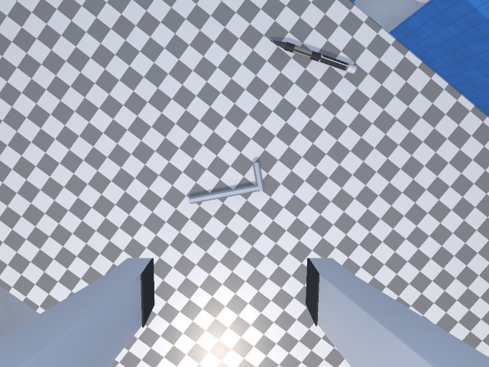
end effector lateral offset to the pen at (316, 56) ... 95 mm right
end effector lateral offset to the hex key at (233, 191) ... 2 mm right
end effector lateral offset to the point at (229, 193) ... 2 mm left
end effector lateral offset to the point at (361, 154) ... 153 mm right
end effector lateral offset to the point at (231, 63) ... 1 mm right
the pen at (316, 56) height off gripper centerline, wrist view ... 149 mm up
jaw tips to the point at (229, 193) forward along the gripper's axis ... 261 mm
